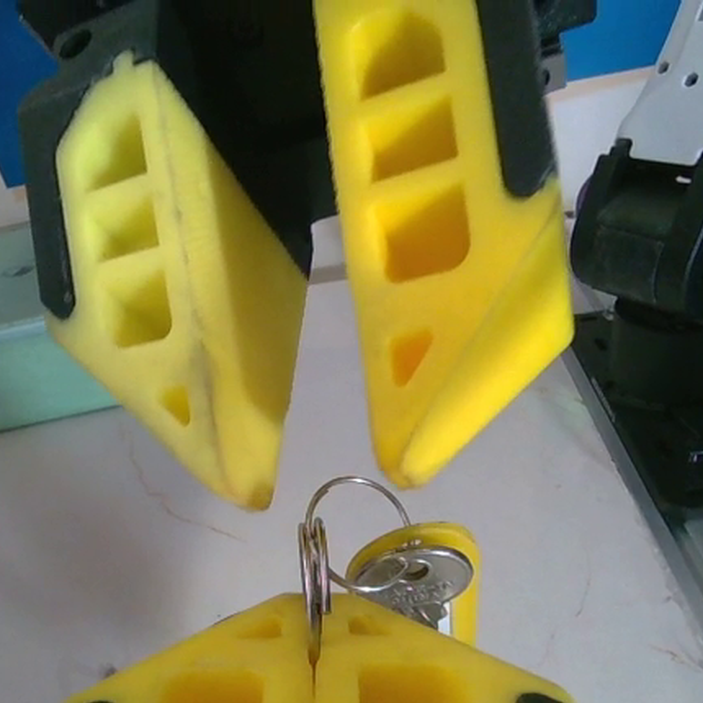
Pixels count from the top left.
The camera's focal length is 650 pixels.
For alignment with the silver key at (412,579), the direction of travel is right.
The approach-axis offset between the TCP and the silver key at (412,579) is 14 mm.
